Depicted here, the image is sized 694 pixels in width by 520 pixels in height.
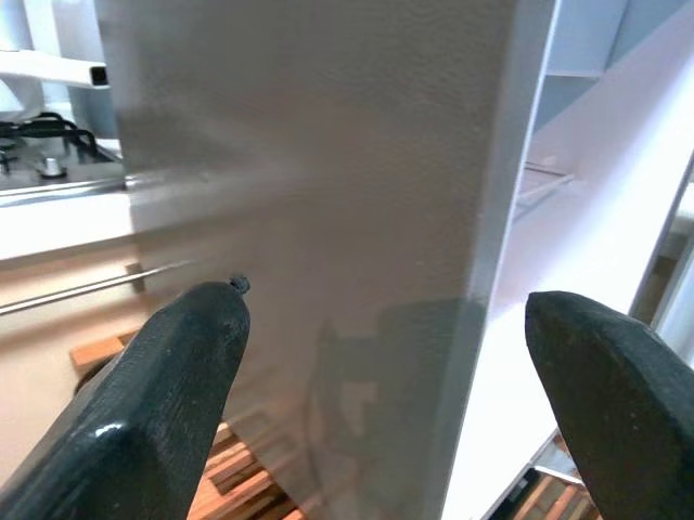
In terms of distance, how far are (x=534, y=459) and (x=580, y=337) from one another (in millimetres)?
367

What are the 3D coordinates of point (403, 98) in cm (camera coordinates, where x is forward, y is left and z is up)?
(16.9, -2.0, 6.3)

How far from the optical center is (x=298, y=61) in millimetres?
205

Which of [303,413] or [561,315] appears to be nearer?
[561,315]

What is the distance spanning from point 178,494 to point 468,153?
0.135 meters

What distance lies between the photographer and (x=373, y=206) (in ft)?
0.645

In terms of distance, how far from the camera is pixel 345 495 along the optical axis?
0.961 ft

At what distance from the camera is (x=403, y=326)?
0.673ft

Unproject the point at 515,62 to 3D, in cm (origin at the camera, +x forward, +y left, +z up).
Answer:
(14.2, -5.3, 6.5)

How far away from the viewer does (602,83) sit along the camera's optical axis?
1.453 ft

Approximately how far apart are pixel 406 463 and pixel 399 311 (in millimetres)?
91

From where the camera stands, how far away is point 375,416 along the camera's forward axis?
24.2 cm

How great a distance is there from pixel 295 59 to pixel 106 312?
0.425 m

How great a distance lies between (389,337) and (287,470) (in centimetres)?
19.8

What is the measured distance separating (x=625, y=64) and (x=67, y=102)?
0.792 m

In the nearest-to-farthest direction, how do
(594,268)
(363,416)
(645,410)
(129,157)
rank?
(645,410), (363,416), (129,157), (594,268)

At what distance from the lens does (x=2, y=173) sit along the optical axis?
48.5 centimetres

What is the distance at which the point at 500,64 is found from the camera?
0.464 feet

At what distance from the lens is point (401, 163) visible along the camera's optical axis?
178mm

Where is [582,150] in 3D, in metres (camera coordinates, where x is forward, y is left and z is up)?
(0.470, -0.249, 0.119)

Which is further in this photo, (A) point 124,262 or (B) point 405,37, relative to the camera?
(A) point 124,262

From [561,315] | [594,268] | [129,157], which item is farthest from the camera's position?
[594,268]

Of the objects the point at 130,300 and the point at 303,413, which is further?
the point at 130,300
